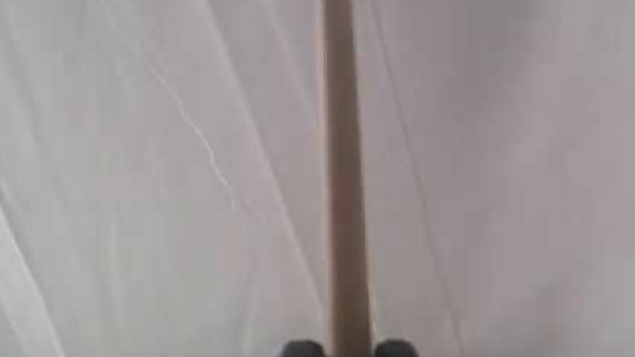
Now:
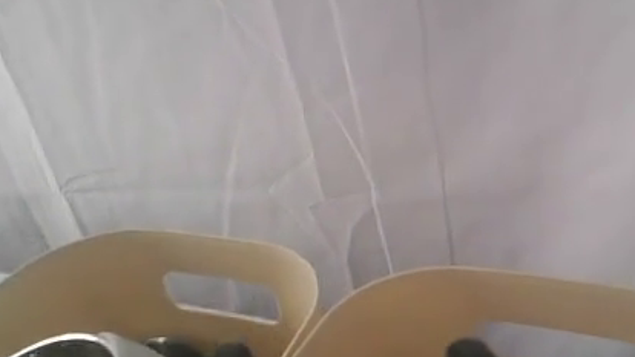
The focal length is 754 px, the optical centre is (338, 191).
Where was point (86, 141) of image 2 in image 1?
[104, 332]
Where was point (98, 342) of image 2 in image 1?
out of view
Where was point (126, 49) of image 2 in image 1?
[140, 238]
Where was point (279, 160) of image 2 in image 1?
[293, 333]
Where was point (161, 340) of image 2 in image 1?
out of view
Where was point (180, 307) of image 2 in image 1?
out of view
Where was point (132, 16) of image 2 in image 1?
[145, 205]
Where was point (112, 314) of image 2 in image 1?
out of view
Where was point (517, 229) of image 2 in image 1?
out of view
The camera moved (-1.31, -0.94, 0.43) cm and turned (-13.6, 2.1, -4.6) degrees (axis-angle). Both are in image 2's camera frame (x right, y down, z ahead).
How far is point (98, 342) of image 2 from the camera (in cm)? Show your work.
Match in image 1: out of view, so can't triangulate
Depth by eye ~ 28.6 cm
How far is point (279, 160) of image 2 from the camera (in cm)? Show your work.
Match in image 1: (293, 333)
Lens distortion: small
With the camera's turn undone = (293, 333) rotated by (13.6, -2.1, 4.6) degrees = (262, 148)
Disparity in x = 262 - 279 = -17 px
Pixels from centre = 262 - 338 = -76 px
Depth = (focal length * move right - pixels from centre * move ahead) / disparity = (754 * (-1.31) - (-76) * 0.43) / (-17) = (-987.74 - (-32.68)) / (-17) = -955.06 / (-17) = 56.2 cm
